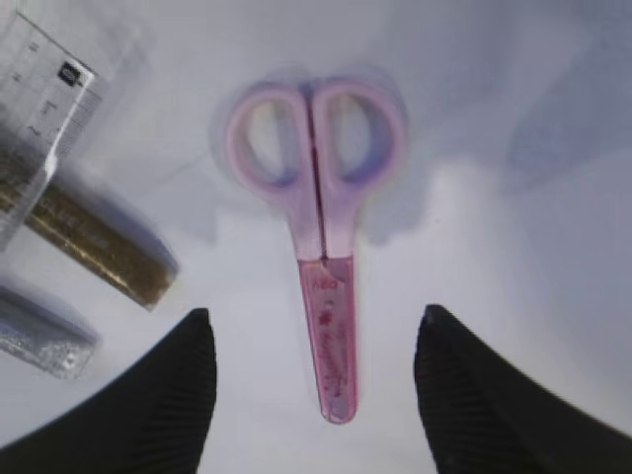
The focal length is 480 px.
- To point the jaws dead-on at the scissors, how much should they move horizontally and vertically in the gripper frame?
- Slide 3mm right and 16mm up.
